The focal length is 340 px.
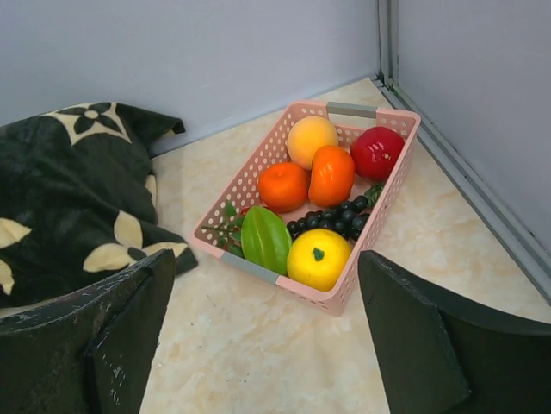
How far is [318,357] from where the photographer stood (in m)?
0.382

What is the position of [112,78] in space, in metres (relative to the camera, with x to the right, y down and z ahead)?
(-0.298, -0.239, 0.612)

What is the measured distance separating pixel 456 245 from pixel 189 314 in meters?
0.359

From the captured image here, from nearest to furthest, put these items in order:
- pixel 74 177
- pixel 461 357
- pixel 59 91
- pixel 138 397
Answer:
pixel 461 357 → pixel 138 397 → pixel 74 177 → pixel 59 91

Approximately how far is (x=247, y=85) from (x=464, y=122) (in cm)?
40.0

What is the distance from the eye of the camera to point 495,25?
371mm

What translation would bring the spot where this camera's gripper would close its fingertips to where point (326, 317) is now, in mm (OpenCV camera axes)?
(66, 110, 258)

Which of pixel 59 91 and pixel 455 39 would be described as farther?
pixel 59 91

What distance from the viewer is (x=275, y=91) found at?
2.284 feet

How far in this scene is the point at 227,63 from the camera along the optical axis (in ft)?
2.082

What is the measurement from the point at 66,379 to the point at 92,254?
0.436 m

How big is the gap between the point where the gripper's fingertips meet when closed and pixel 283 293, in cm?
30.6

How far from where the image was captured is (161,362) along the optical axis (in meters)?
0.430

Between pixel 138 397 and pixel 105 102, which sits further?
pixel 105 102

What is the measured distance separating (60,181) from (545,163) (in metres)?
0.608

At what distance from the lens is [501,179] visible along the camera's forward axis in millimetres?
446

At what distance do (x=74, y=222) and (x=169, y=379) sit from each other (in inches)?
9.63

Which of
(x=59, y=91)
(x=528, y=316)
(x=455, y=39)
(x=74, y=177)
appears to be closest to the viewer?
(x=528, y=316)

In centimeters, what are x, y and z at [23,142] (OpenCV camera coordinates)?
(-38.0, -10.1, 50.3)

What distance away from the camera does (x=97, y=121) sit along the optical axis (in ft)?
1.872

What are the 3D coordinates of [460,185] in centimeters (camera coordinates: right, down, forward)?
(26.0, -3.4, 47.1)

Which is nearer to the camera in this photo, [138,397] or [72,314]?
[72,314]

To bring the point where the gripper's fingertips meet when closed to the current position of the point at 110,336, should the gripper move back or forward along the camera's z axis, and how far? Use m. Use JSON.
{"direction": "back", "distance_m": 0.059}

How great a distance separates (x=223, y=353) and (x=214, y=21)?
0.529m

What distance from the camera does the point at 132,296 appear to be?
10.5 cm

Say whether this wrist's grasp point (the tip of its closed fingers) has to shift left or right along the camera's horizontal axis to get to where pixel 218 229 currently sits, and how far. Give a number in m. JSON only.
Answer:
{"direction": "left", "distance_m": 0.072}

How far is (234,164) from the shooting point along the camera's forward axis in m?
0.626
